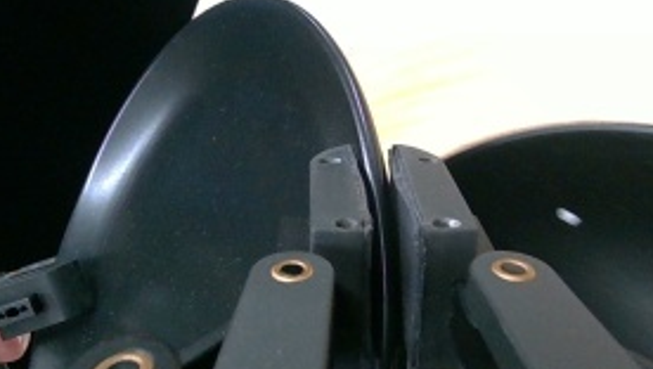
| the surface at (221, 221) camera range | 7.3in. |
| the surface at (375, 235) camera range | 3.5in. |
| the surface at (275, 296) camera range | 2.6in. |
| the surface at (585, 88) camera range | 7.4in. |
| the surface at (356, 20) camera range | 12.7in. |
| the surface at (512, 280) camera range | 2.6in. |
